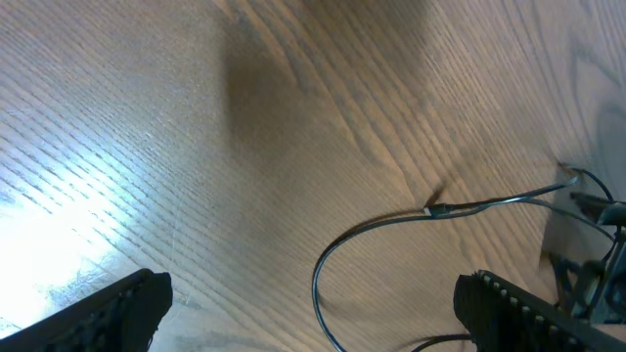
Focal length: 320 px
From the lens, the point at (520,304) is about 7.3 centimeters away.
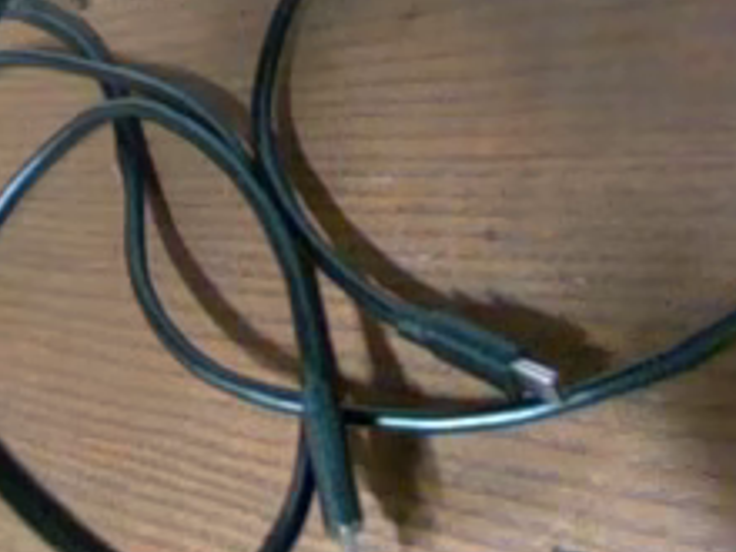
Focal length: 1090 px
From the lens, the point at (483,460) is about 19.2 centimeters away.
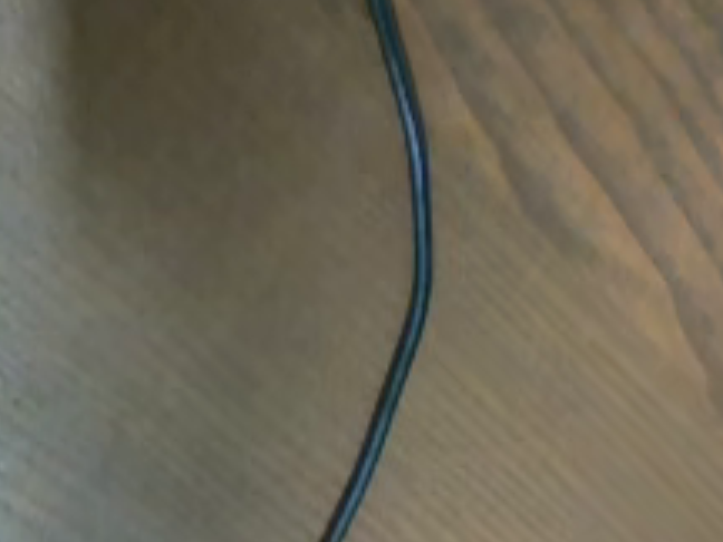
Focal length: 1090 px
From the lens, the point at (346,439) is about 27.0 centimeters away.
